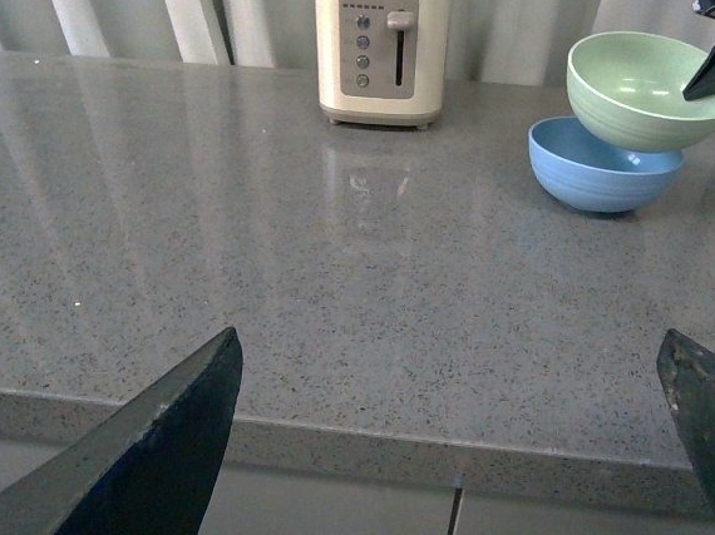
the blue bowl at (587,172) side-to-side offset from the fingertips: 14.3 centimetres right
the blue bowl depth along approach from the gripper tips: 29.8 centimetres
